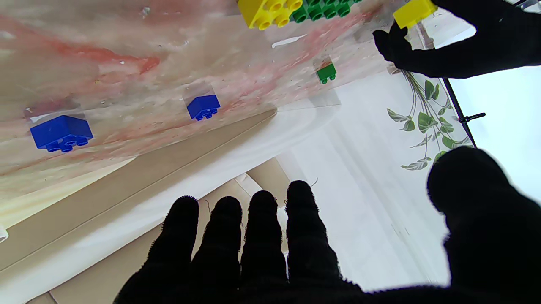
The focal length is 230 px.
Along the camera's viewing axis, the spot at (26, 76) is 0.140 m out.
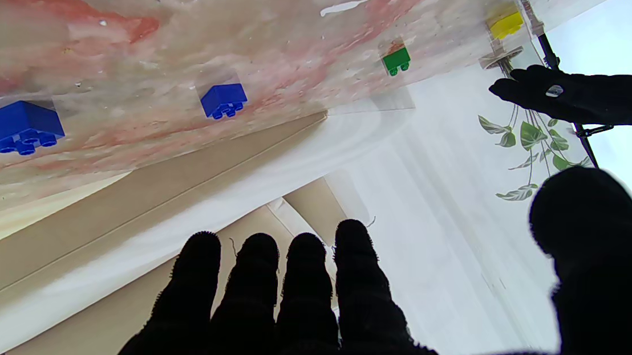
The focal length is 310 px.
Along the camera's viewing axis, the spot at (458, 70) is 0.843 m out.
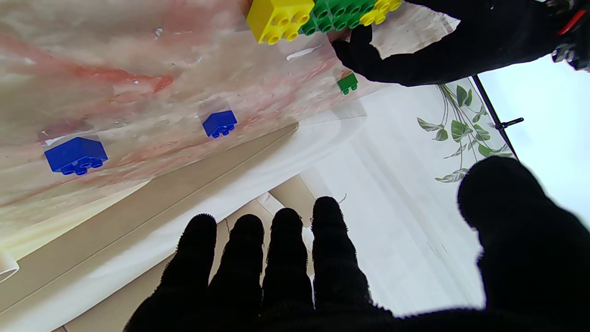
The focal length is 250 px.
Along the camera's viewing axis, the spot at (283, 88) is 0.352 m out.
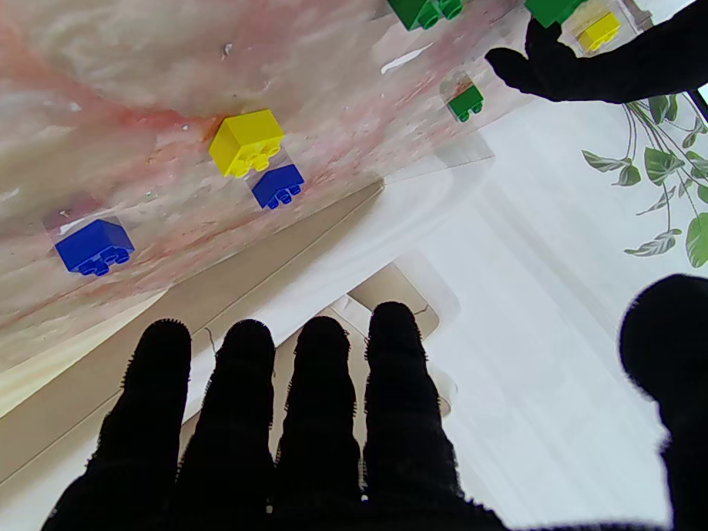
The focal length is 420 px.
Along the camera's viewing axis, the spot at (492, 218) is 0.751 m out.
